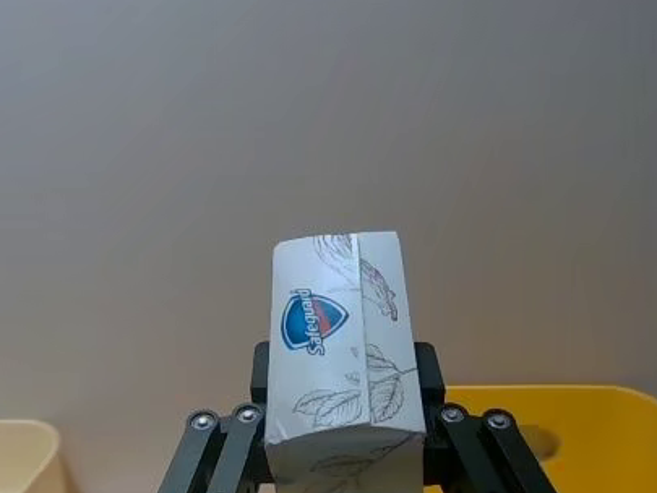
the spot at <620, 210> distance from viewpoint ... 38 centimetres
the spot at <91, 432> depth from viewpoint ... 51 centimetres
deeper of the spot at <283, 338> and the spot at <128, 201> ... the spot at <128, 201>
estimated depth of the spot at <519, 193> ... 39 centimetres
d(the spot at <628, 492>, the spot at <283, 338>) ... 36 centimetres
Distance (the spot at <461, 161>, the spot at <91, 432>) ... 36 centimetres
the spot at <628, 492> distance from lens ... 42 centimetres
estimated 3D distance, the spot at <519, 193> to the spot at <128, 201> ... 26 centimetres
